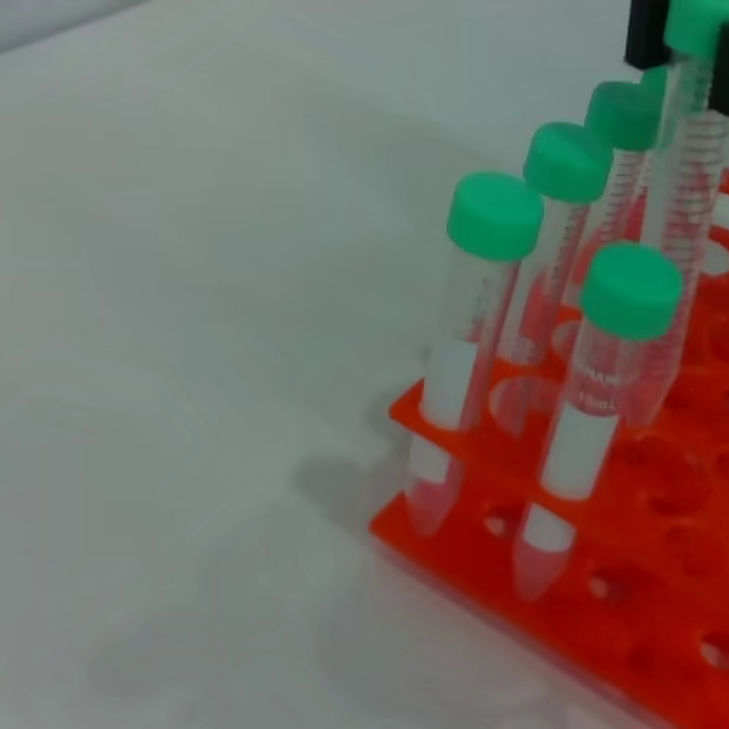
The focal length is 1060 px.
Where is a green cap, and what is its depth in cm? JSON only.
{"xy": [630, 292], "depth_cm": 21.7}
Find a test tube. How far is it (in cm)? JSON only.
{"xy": [496, 217], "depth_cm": 22.6}
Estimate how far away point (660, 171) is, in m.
0.254
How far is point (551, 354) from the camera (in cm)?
29.5
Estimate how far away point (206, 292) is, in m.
0.376
